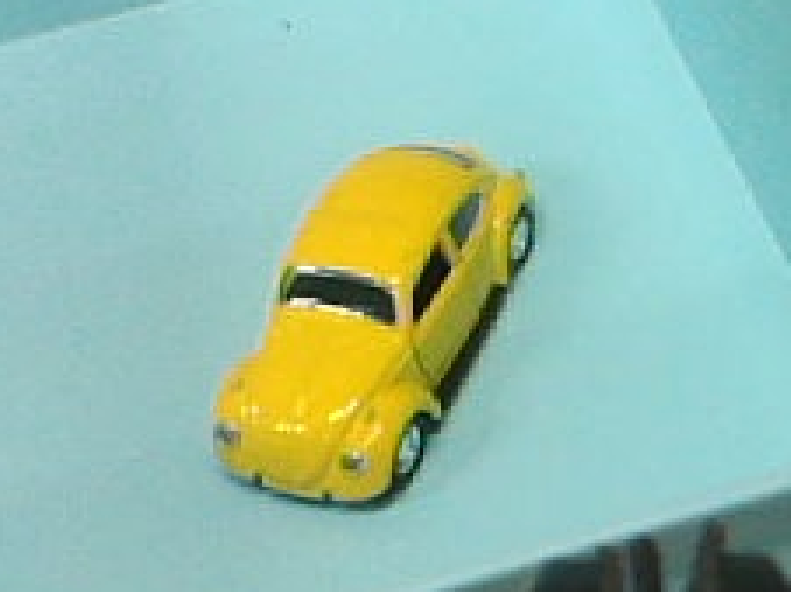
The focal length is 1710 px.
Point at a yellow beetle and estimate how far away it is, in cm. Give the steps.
Position in the image: (421, 229)
Edges: (288, 492), (460, 148)
Apparent size = sqrt((460 - 288)^2 + (492 - 148)^2) = 385 px
Physical size: about 9.2 cm
Distance from the camera = focal length * physical size / apparent size = 1710 * 9.2 / 385 = 40.9 cm
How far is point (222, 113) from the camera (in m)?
0.487
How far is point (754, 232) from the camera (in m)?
0.434
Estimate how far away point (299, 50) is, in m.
0.502
